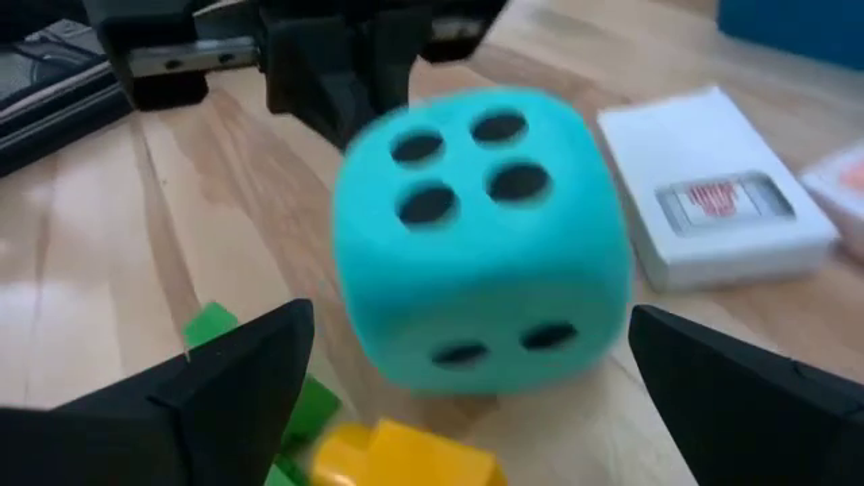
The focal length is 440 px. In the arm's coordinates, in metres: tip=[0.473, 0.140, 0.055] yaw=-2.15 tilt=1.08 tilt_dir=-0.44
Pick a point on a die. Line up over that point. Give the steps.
Die: pixel (481, 249)
Going straight down, the gripper lands at: (474, 318)
Error right in the image: about 0.006 m
Error up in the image: about 0.006 m
Image right, in the arm's axes = (cos(yaw), sin(yaw)) = (cos(-2.15), sin(-2.15)) = (-0.547, -0.837)
Image up, in the arm's axes = (-sin(yaw), cos(yaw)) = (0.837, -0.547)
Move = error right * image right + error up * image up = 0.006 * (-0.547, -0.837) + 0.006 * (0.837, -0.547) = (0.002, -0.008) m
Target = tip + move = (0.473, 0.140) + (0.002, -0.008) = (0.475, 0.132) m
Length of the move = sqrt(0.002^2 + (-0.008)^2) = 0.008 m
Lined up before moving (within 0.02 m)? 0.008 < 0.02, so yes
